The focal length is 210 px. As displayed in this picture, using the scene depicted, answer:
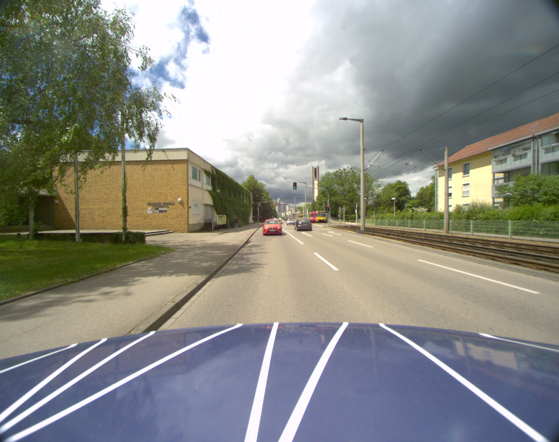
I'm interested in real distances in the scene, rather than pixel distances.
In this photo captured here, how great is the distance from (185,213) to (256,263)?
1479 centimetres

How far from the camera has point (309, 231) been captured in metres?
23.4

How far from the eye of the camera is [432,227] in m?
22.6

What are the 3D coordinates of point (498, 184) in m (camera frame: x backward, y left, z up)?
(-21.57, -22.53, 3.79)

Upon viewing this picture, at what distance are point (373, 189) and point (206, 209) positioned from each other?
176ft

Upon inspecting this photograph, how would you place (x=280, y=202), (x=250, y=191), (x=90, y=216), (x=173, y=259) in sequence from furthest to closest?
(x=250, y=191) → (x=280, y=202) → (x=90, y=216) → (x=173, y=259)

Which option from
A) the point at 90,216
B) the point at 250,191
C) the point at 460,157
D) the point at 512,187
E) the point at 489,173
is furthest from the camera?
the point at 250,191

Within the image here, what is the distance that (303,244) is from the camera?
40.0 feet

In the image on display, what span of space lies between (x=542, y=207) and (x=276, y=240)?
17136 mm

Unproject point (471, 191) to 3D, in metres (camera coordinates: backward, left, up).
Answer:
(-26.15, -24.07, 3.68)

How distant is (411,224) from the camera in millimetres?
22395

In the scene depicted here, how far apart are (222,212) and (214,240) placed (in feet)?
51.8

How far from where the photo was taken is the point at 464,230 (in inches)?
725

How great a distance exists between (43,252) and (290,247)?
11.0 meters

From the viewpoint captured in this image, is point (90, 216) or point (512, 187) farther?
point (90, 216)

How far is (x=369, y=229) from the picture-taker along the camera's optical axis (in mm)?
25844

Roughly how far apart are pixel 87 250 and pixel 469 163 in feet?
126

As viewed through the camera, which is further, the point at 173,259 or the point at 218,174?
the point at 218,174

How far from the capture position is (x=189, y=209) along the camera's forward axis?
20166mm

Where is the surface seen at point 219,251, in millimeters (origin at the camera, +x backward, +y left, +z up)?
(-9724, 2888, -1465)

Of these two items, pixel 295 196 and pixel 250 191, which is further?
pixel 295 196

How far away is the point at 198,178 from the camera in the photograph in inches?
888

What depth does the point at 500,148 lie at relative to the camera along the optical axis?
835 inches
